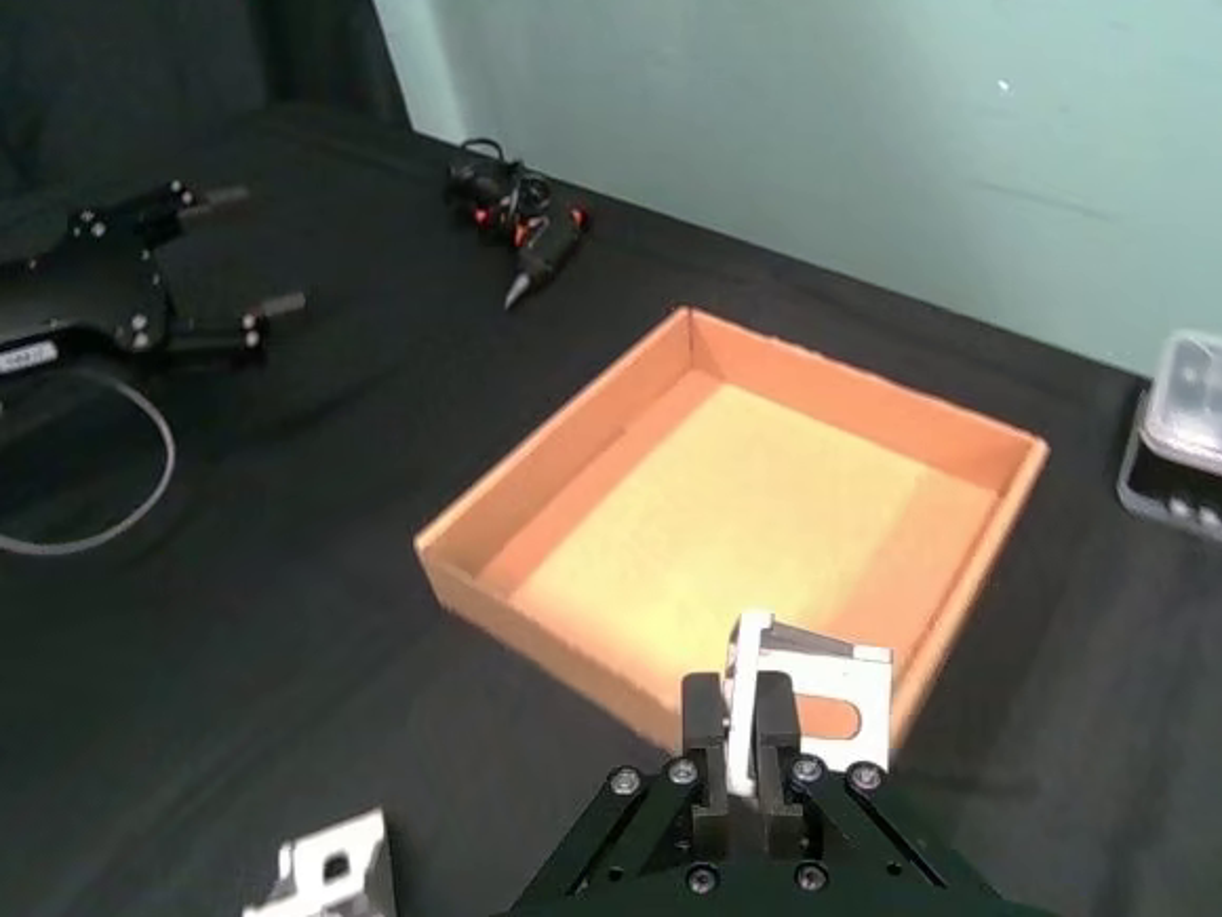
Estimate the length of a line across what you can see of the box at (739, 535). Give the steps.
True span ≈ 20.2 cm
Endpoints: (535, 431), (952, 644)
Span in pixels = √((952 - 535)² + (644 - 431)²) = 468 px
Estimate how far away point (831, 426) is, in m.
0.444
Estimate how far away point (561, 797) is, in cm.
30.3
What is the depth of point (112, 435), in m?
0.455
